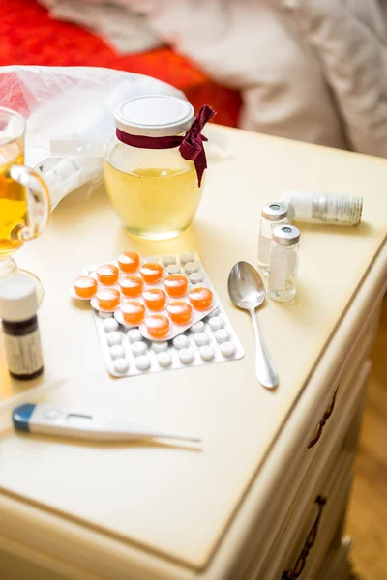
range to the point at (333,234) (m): 0.888
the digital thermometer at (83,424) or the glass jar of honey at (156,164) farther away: glass jar of honey
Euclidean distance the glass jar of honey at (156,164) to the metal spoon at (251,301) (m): 0.144
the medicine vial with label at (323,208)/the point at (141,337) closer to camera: point at (141,337)
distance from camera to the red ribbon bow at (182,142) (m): 0.824
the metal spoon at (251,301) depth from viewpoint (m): 0.800
